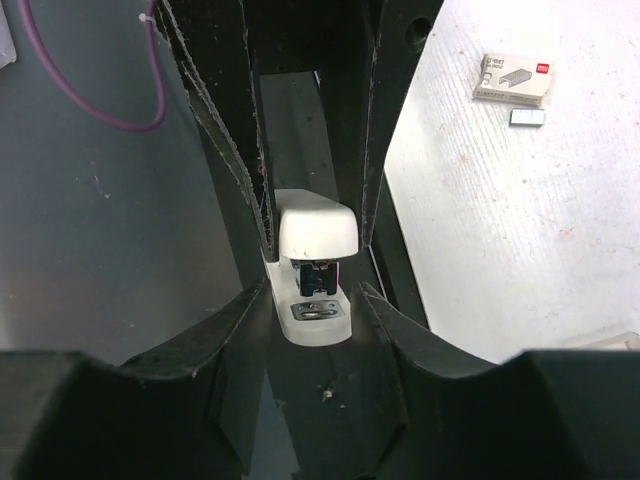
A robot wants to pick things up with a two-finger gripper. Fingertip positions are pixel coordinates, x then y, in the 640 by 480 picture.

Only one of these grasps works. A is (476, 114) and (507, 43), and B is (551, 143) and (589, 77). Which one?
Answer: A

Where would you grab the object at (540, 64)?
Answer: [[459, 82], [562, 99]]

